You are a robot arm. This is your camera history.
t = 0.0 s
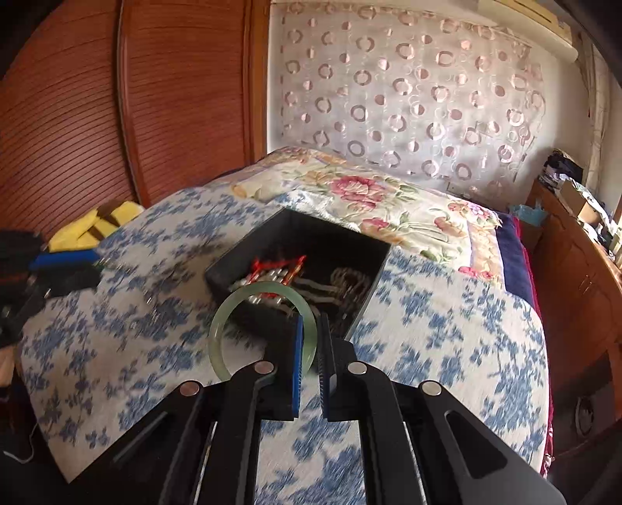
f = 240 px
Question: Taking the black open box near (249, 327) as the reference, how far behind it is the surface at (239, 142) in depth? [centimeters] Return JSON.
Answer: {"result_cm": 97.7}

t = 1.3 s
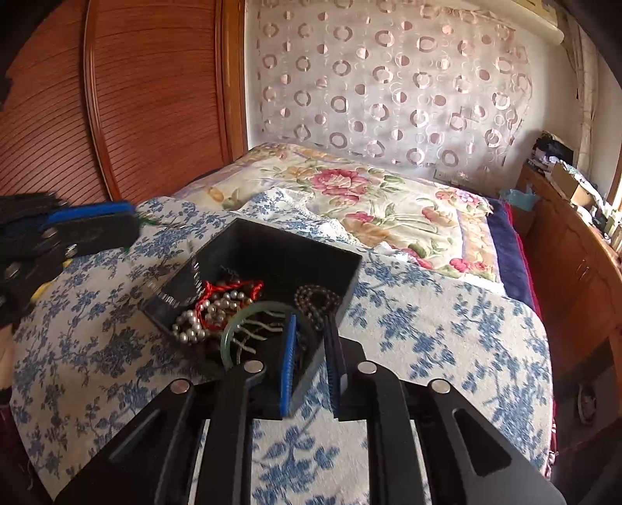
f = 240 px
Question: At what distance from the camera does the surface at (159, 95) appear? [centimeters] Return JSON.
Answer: {"result_cm": 65.7}

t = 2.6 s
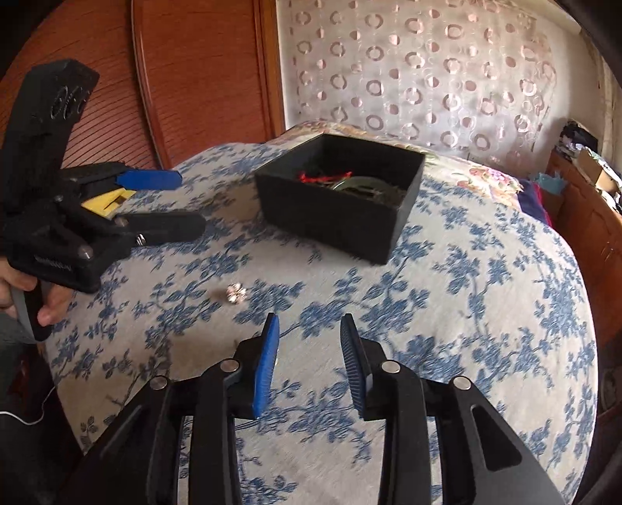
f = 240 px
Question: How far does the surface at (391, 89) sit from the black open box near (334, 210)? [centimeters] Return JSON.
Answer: {"result_cm": 199.7}

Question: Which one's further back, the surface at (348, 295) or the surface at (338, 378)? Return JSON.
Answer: {"result": "surface at (348, 295)"}

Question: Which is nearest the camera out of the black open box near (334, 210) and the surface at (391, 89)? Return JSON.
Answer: {"result": "black open box near (334, 210)"}

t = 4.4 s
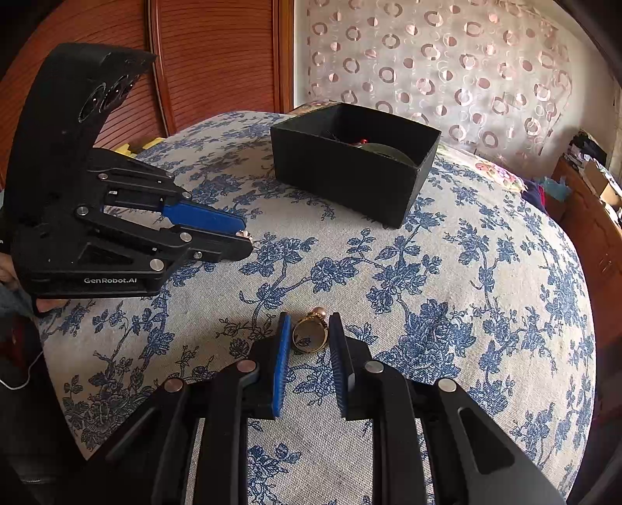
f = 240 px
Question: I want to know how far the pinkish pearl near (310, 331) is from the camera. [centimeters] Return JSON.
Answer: {"result_cm": 12.4}

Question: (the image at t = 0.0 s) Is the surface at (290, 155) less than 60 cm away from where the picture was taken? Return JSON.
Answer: {"result": false}

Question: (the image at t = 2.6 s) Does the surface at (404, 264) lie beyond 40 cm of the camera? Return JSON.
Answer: {"result": false}

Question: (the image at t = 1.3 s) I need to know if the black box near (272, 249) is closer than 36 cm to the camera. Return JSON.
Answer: {"result": true}

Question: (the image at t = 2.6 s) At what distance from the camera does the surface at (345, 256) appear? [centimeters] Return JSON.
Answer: {"result_cm": 19.7}

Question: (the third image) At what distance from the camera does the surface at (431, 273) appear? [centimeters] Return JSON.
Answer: {"result_cm": 17.9}

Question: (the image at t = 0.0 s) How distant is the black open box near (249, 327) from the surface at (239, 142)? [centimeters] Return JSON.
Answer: {"result_cm": 126.3}

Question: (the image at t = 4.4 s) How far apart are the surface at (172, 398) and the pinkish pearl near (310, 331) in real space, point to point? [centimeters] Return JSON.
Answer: {"result_cm": 7.9}

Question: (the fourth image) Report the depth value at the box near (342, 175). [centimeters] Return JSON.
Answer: {"result_cm": 17.4}

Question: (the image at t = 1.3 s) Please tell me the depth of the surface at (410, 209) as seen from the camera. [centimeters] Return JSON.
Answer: {"result_cm": 91.6}

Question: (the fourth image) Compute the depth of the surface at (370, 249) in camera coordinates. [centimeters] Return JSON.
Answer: {"result_cm": 16.7}

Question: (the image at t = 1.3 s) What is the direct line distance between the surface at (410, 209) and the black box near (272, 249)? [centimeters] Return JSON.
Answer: {"result_cm": 85.4}

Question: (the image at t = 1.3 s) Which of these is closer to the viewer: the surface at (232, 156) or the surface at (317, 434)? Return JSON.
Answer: {"result": "surface at (317, 434)"}

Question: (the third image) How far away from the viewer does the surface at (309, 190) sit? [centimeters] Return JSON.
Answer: {"result_cm": 17.6}

